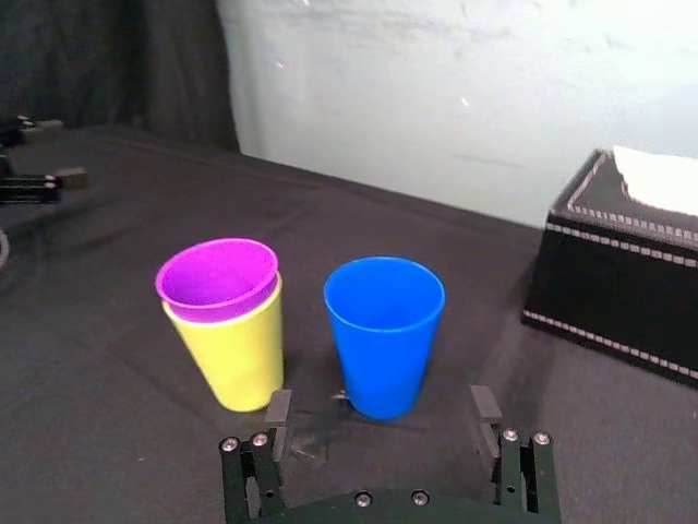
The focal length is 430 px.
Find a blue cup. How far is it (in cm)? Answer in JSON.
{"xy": [386, 300], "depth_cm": 27.1}
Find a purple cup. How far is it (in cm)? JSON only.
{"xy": [214, 281], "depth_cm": 26.3}
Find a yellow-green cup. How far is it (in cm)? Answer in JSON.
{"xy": [236, 352], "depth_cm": 22.7}
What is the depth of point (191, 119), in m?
0.901
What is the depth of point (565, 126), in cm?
60.9
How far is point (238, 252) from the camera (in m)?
0.258
